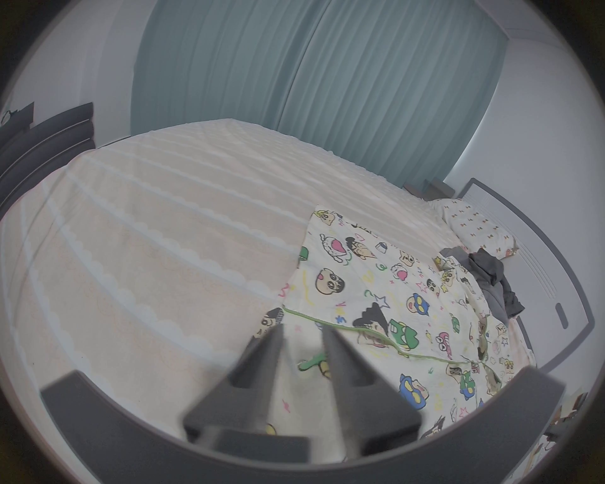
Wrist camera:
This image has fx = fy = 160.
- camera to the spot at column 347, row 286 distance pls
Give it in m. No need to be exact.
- That's 0.21 meters.
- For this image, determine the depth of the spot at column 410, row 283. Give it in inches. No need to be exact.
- The depth is 10 inches.
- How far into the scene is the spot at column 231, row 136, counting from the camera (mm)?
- I'd estimate 562 millimeters.
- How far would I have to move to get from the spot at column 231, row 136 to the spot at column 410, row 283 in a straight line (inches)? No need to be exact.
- Around 30 inches, point to point.
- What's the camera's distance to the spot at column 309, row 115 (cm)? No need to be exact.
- It's about 109 centimeters away.
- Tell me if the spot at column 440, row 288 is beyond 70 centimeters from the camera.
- No.
